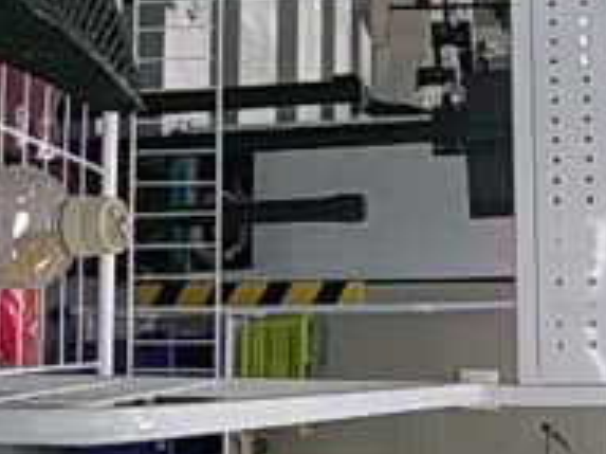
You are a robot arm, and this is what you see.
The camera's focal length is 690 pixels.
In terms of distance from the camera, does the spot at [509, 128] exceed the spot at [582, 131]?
Yes.
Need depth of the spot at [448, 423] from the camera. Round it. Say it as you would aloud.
Two hundred six centimetres.
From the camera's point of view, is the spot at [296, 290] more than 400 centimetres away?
No.
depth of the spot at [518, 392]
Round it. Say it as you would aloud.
Fifty centimetres.
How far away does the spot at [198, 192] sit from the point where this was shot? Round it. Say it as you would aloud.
Two hundred forty-three centimetres.
